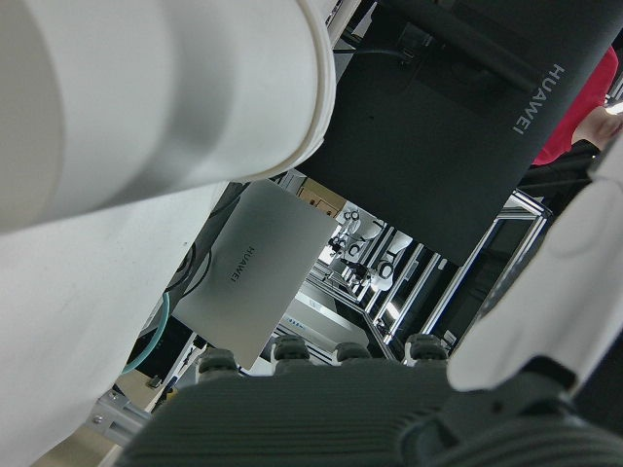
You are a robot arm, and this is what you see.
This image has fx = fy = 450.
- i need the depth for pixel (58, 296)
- 24.0 centimetres
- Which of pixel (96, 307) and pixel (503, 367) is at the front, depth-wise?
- pixel (503, 367)
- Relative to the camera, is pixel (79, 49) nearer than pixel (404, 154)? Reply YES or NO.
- YES
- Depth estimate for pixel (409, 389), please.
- 9.6 centimetres
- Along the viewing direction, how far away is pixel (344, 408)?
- 9.2 centimetres
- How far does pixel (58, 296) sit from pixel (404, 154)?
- 54.8 centimetres
